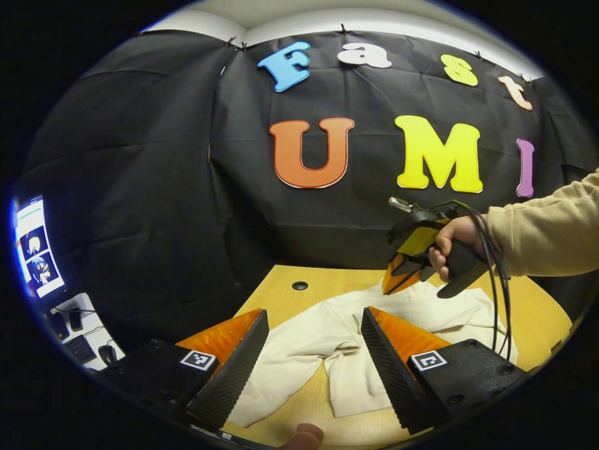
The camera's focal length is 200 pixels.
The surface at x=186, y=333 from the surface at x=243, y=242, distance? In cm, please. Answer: About 59.6 cm apart.
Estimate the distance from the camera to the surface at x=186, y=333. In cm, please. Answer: It's roughly 71.3 cm from the lens.
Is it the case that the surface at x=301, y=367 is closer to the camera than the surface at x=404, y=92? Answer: yes
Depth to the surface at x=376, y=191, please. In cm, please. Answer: I'd say 62.6 cm.
